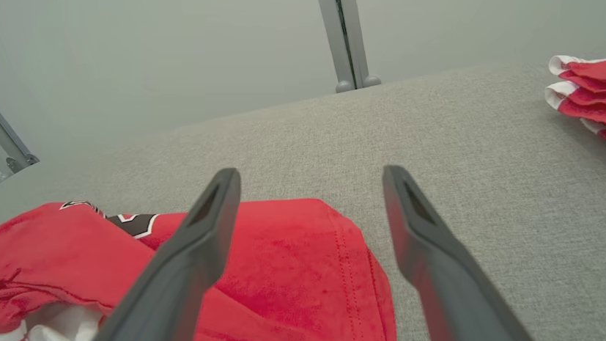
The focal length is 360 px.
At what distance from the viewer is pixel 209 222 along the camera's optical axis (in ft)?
0.279

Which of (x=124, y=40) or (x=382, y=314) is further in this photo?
(x=124, y=40)

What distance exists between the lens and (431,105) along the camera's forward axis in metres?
0.391

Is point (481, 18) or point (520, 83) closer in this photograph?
point (520, 83)

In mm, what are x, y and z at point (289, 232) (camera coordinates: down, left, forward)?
(41, 9, 240)

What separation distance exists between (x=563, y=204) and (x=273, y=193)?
222mm

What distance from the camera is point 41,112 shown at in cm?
100.5

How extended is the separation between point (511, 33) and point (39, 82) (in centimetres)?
118.6

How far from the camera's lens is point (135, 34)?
846 mm

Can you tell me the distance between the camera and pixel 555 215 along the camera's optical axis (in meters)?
0.238

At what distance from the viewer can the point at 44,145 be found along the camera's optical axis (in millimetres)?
1076

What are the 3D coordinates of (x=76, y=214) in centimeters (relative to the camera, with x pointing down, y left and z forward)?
(3.5, 18.1, 28.5)

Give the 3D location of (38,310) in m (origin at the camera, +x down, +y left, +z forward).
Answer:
(0.097, 0.183, 0.247)

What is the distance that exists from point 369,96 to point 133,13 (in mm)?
666

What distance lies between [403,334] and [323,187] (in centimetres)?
14.2

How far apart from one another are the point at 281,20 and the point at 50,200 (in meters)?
0.584

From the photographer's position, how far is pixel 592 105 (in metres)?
0.266

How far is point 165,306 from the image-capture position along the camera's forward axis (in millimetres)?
67

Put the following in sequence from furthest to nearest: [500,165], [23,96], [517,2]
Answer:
[23,96]
[517,2]
[500,165]

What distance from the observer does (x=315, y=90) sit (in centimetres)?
88.9

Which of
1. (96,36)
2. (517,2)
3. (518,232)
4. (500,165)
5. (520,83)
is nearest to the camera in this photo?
(518,232)

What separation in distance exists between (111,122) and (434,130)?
0.947 m
